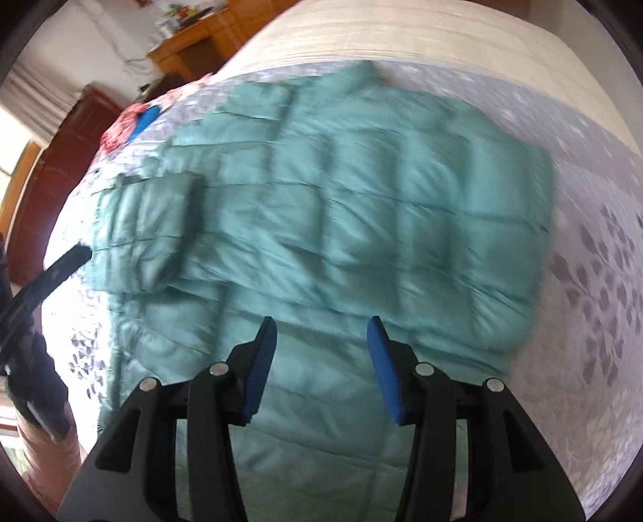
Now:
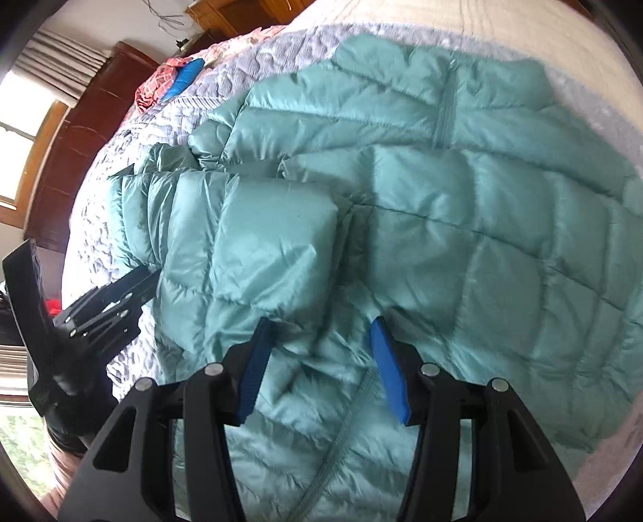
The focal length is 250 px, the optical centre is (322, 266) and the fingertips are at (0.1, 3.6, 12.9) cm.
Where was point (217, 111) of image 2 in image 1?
[155, 150]
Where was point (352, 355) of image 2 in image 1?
[207, 273]
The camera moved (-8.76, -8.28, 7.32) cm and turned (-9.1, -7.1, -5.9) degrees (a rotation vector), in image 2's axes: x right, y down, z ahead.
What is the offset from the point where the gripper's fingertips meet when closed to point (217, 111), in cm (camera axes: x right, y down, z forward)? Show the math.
Same point in image 1: (155, 150)
Lens distortion: too large to triangulate
Depth ≈ 20.7 cm
Right of the camera ≈ -11.0 cm
Down from the camera ≈ -16.3 cm
Offset = (right, down, depth) − fingertips = (-11.0, -16.3, 20.7) − (0.1, 3.6, 12.9) = (-11.1, -19.9, 7.8) cm
Between the fingers? no
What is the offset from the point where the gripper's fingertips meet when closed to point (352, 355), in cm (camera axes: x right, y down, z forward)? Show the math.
Same point in image 1: (207, 273)
Lens distortion: small
Without the rotation = (207, 273) rotated by (9.1, 7.1, 5.9) degrees = (244, 224)
Parallax in y = 224 − 355 = -131 px
Pixels from centre = 224 − 266 = -42 px
Depth = (focal length × move down − pixels from centre × move ahead) ÷ parallax = (250 × (-8.28) − (-42) × 7.32) ÷ (-131) = (-2070 − (-307.44)) ÷ (-131) = -1762.56 ÷ (-131) = 13.5 cm
Right of the camera ≈ 1.7 cm
Down from the camera ≈ 5.1 cm
Offset = (right, down, depth) − fingertips = (1.7, 5.1, 13.5) − (0.1, 3.6, 12.9) = (1.6, 1.5, 0.6) cm
Between the fingers? maybe
